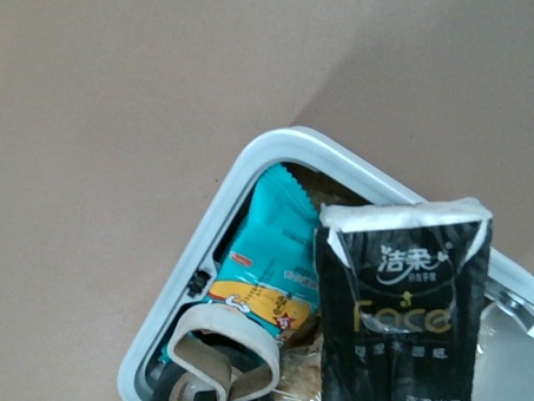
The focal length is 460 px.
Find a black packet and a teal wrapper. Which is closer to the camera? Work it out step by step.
Black packet: at (404, 308), depth ≈ 14.4 cm
Teal wrapper: at (261, 261), depth ≈ 17.3 cm
Compare the depths: 14.4 < 17.3
Closer: black packet
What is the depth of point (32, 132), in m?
0.296
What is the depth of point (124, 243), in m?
0.309
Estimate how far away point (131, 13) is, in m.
0.266
